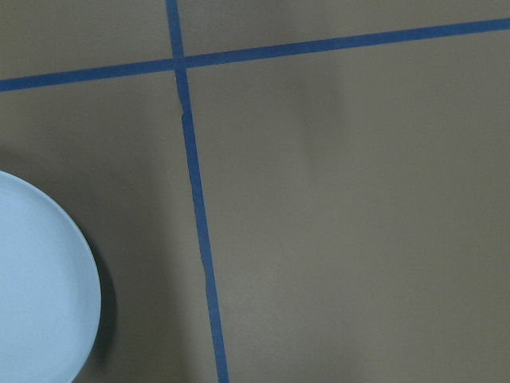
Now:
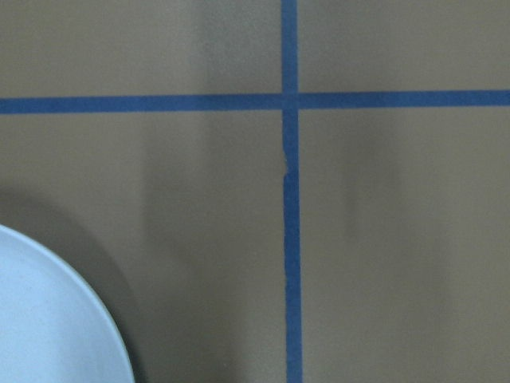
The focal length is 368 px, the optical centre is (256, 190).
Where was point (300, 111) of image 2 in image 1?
[186, 69]
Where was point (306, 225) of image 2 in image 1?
[201, 148]
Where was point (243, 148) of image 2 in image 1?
[150, 100]
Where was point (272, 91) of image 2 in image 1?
[166, 57]
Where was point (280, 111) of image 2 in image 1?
[173, 71]
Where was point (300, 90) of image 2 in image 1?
[185, 54]
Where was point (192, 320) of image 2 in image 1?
[131, 221]
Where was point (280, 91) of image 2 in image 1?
[171, 56]
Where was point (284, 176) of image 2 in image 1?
[181, 116]
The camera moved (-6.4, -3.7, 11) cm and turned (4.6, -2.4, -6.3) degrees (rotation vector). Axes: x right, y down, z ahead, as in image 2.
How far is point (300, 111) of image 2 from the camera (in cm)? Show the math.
In image 1: (186, 69)
Lens distortion: small
Without the rotation = (186, 69) rotated by (-4.6, 2.4, 6.3) degrees = (215, 96)
Disparity in x = 215 - 300 = -85 px
Pixels from centre = 215 - 256 = -41 px
Depth = (focal length * move right - pixels from centre * move ahead) / disparity = (368 * (-6.4) - (-41) * 11) / (-85) = (-2355.2 - (-451)) / (-85) = -1904.2 / (-85) = 22.4 cm
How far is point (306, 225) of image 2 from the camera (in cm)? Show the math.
In image 1: (201, 148)
Lens distortion: small
Without the rotation = (201, 148) rotated by (-4.6, 2.4, 6.3) degrees = (220, 173)
Disparity in x = 220 - 306 = -86 px
Pixels from centre = 220 - 256 = -36 px
Depth = (focal length * move right - pixels from centre * move ahead) / disparity = (368 * (-6.4) - (-36) * 11) / (-86) = (-2355.2 - (-396)) / (-86) = -1959.2 / (-86) = 22.8 cm
